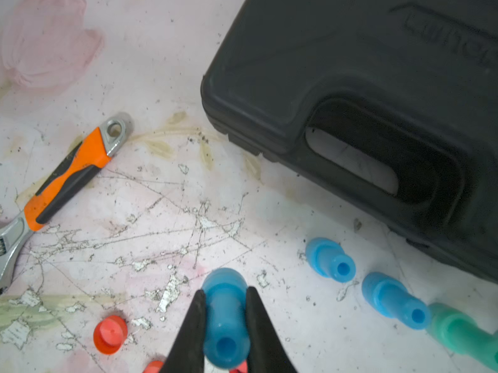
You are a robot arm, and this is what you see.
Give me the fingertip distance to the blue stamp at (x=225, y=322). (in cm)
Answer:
1.7
